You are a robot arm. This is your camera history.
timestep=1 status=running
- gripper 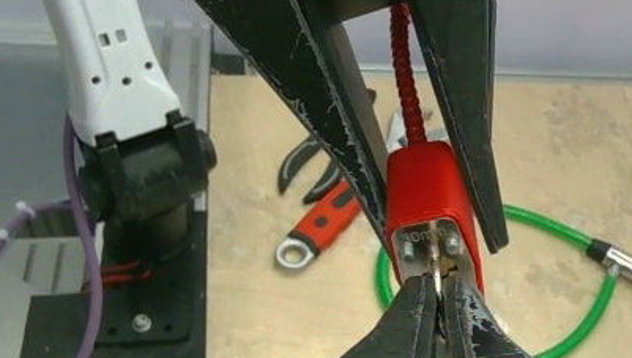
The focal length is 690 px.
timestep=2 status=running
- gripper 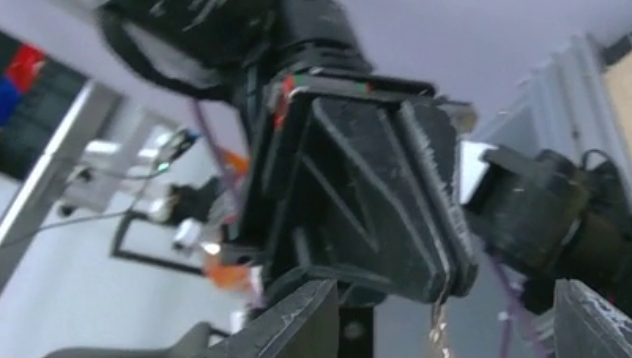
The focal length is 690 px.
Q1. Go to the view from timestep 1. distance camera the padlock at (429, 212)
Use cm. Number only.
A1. 14.7

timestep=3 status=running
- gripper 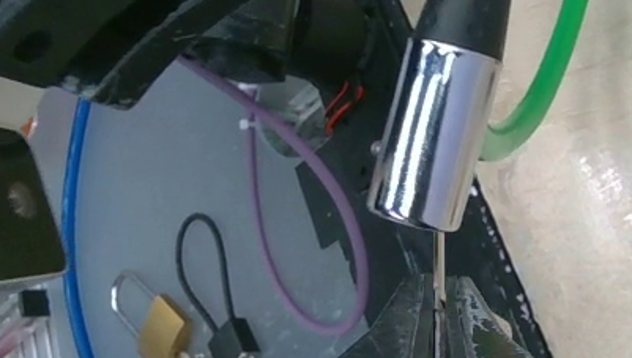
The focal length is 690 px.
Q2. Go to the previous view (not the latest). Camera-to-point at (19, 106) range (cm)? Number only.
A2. 283.9

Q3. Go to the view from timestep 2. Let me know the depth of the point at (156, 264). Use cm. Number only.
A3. 221.9

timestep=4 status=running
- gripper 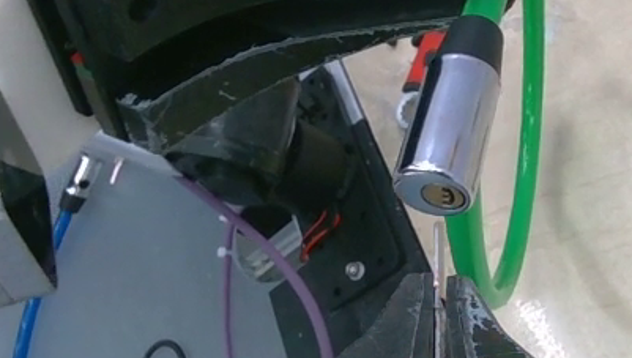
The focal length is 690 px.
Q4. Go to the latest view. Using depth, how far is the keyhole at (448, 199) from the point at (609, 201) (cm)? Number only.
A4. 25.7

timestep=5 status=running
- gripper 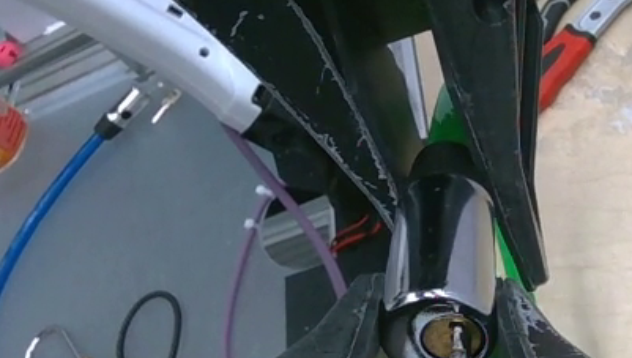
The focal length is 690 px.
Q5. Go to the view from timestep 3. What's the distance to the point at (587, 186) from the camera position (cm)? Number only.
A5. 34.7

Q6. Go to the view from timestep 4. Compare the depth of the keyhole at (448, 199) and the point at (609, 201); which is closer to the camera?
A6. keyhole at (448, 199)

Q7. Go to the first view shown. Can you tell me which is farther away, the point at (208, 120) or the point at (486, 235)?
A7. point at (208, 120)

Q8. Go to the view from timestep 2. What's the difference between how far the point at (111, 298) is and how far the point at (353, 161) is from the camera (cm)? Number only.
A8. 271.4

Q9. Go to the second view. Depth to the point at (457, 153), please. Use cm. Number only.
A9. 22.5

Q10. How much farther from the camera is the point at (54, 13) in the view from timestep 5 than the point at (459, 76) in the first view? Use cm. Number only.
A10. 25.4

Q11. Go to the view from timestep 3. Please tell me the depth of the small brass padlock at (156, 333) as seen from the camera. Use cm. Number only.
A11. 58.9

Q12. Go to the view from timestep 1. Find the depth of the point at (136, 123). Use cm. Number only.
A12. 49.5

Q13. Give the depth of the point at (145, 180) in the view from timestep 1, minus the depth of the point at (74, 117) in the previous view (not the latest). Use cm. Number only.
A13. 29.3

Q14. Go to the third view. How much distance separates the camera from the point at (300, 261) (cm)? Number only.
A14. 49.4

